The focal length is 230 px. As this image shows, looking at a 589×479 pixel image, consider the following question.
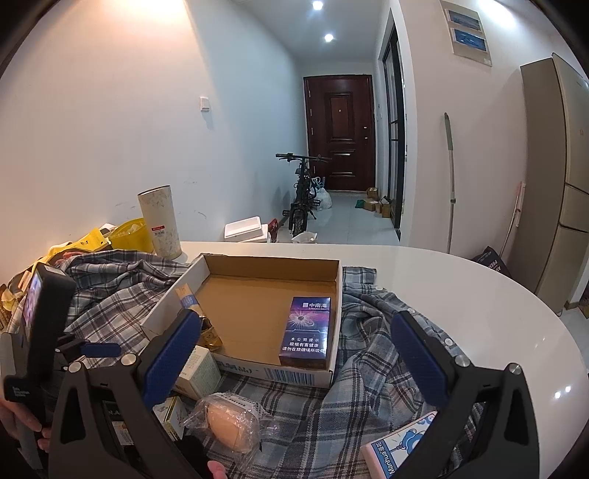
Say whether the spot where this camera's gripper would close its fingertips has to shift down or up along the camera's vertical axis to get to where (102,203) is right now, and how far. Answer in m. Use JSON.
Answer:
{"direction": "up", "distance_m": 0.201}

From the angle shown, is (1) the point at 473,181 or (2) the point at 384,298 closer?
(2) the point at 384,298

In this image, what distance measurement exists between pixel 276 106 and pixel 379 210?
1881 mm

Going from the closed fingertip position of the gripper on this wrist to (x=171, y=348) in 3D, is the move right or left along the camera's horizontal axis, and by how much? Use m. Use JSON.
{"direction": "left", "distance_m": 0.051}

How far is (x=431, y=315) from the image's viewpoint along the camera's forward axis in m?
0.277

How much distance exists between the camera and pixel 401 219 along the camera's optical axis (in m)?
2.356

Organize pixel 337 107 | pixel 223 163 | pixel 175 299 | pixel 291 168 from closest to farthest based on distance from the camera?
pixel 175 299
pixel 223 163
pixel 291 168
pixel 337 107

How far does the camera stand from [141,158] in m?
0.782

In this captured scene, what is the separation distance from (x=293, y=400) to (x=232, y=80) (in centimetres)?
187.3

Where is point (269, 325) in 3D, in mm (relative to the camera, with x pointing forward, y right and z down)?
(284, -32, 103)

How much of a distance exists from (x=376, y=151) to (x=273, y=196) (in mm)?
2240

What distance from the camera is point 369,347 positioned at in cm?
22.0

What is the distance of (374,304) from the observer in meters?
0.279

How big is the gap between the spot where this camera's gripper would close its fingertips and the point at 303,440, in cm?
12.4

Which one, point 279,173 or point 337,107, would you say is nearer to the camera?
point 279,173

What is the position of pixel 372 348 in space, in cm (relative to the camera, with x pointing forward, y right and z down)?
(21.7, 8.6, 11.0)

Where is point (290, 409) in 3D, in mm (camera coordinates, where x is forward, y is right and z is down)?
(177, -3, 156)

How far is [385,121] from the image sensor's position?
2.639 metres

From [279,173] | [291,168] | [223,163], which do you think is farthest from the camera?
[291,168]

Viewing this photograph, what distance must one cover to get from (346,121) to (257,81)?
2241mm

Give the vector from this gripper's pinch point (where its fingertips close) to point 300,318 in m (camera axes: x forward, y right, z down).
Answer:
(0.135, 0.007, 0.051)

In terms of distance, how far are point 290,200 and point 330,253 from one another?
8.590 feet

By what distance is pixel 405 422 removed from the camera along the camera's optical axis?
0.141 meters

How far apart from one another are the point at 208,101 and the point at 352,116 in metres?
3.030

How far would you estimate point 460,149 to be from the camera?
3.379 ft

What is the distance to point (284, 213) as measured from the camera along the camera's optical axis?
106.14 inches
